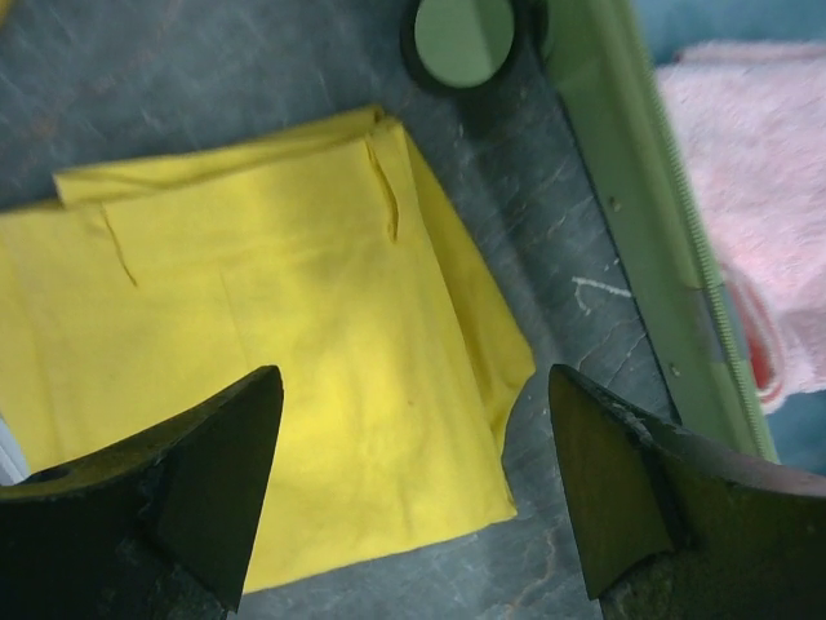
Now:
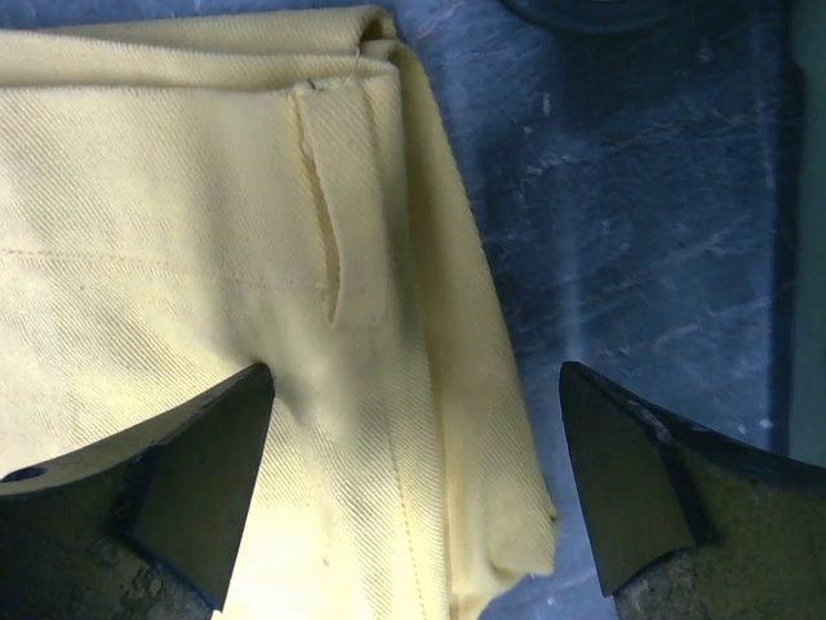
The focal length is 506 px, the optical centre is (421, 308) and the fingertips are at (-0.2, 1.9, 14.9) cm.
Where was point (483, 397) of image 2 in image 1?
[471, 278]
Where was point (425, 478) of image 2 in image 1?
[454, 328]
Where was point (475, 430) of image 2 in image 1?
[472, 296]
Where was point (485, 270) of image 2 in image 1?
[456, 216]
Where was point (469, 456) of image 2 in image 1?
[473, 315]
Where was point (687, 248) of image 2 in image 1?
[546, 180]
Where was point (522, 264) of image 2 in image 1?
[470, 210]
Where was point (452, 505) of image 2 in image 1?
[472, 347]
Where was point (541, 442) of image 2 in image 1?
[509, 302]
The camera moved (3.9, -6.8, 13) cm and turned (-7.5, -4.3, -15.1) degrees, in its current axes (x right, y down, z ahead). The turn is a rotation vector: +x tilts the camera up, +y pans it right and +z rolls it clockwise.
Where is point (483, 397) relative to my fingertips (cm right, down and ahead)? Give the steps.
Match in image 1: (471, 278)
Lens distortion: small
Without the rotation = (471, 278) rotated by (7.5, 4.3, 15.1) degrees = (525, 230)
Shift in y = 230 - 397 = -167 px
Pixels from centre = 230 - 308 = -78 px
Depth = (focal length · move down - pixels from centre · move ahead) / shift = (506 · (-6.8) - (-78) · 13) / (-167) = (-3440.8 - (-1014)) / (-167) = -2426.8 / (-167) = 14.5 cm
Right of the camera = (x - centre x) · depth / focal length = (483 - 421) · 14.5 / 506 = 1.8 cm
Down from the camera = (y - centre y) · depth / focal length = (397 - 308) · 14.5 / 506 = 2.6 cm
From the fingertips = (right, down, depth) - fingertips = (1.8, 2.6, 14.5) - (-0.2, 1.9, 14.9) = (2.0, 0.7, -0.4) cm
Would the fingertips close on that exact spot? maybe
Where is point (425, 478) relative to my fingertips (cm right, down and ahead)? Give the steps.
Match in image 1: (454, 328)
Lens distortion: small
Without the rotation = (454, 328) rotated by (7.5, 4.3, 15.1) degrees = (494, 275)
Shift in y = 275 - 478 = -203 px
Pixels from centre = 275 - 308 = -33 px
Depth = (focal length · move down - pixels from centre · move ahead) / shift = (506 · (-6.8) - (-33) · 13) / (-203) = (-3440.8 - (-429)) / (-203) = -3011.8 / (-203) = 14.8 cm
Right of the camera = (x - centre x) · depth / focal length = (425 - 421) · 14.8 / 506 = 0.1 cm
Down from the camera = (y - centre y) · depth / focal length = (478 - 308) · 14.8 / 506 = 5.0 cm
From the fingertips = (right, down, depth) - fingertips = (0.1, 5.0, 14.8) - (-0.2, 1.9, 14.9) = (0.3, 3.1, -0.1) cm
Would the fingertips close on that exact spot? no
